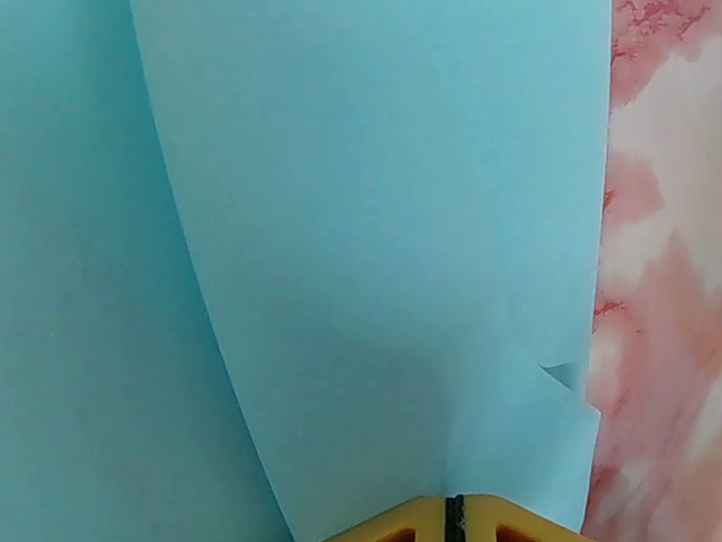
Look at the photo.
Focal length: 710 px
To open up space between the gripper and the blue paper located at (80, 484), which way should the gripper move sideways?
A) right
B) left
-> A
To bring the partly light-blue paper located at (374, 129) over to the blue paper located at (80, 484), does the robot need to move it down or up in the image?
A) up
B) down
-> B
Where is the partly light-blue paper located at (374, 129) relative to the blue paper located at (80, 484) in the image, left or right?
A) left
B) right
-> B
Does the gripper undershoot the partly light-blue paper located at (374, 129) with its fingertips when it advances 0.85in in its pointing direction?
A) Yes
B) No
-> B
